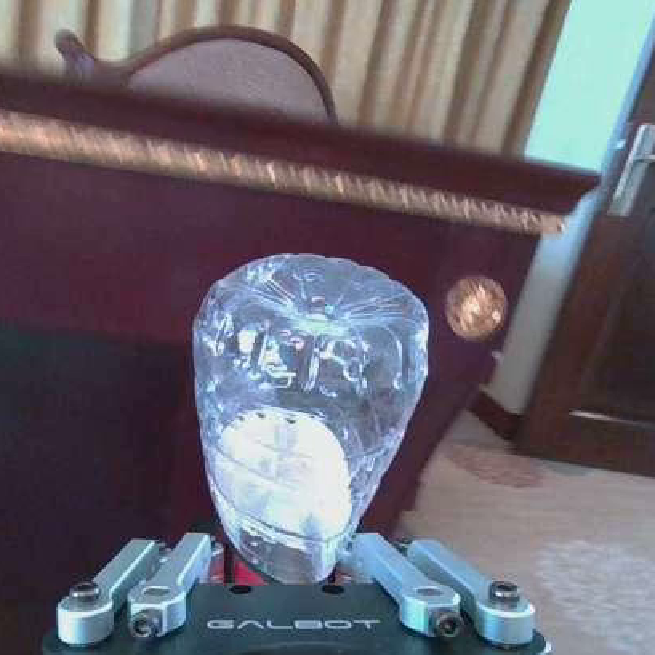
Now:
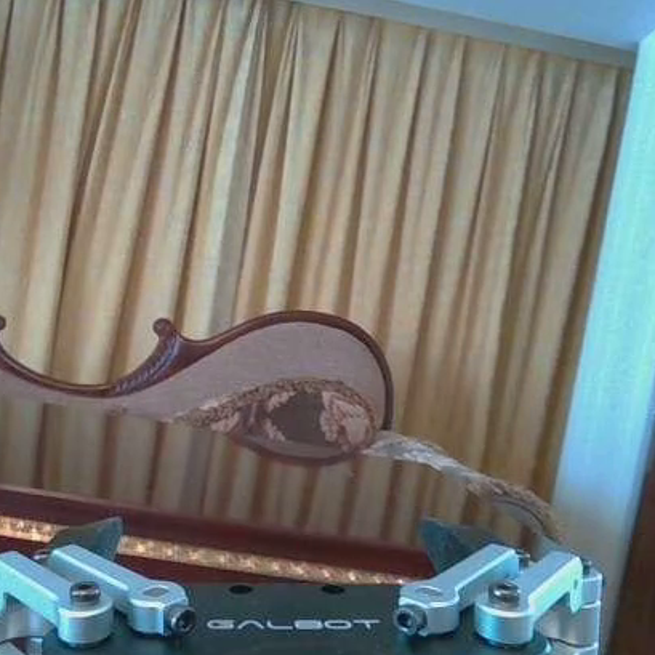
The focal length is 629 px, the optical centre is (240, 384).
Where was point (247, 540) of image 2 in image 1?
[122, 102]
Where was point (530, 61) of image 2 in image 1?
out of view
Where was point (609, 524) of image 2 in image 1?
[552, 270]
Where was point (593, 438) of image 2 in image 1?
hidden
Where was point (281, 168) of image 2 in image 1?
out of view
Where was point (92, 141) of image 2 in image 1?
out of view
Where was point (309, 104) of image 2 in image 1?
out of view
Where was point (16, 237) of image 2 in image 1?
out of view
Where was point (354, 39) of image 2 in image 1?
out of view
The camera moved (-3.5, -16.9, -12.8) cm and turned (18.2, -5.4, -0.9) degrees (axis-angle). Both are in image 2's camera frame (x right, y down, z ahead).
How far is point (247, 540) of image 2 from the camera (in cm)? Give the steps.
In image 1: (122, 102)
Lens distortion: small
With the camera's turn undone = (122, 102) rotated by (-18.2, 5.4, 0.9) degrees = (193, 319)
Shift in y = 319 - 540 = -221 px
Pixels from centre = 319 - 384 = -65 px
Depth = (focal length * move down - pixels from centre * move ahead) / shift = (629 * (-16.9) - (-65) * (-12.8)) / (-221) = (-10630.1 - 832) / (-221) = -11462.1 / (-221) = 51.9 cm
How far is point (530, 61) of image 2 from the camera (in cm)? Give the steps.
In image 1: out of view, so can't triangulate
Estimated depth: about 266.2 cm
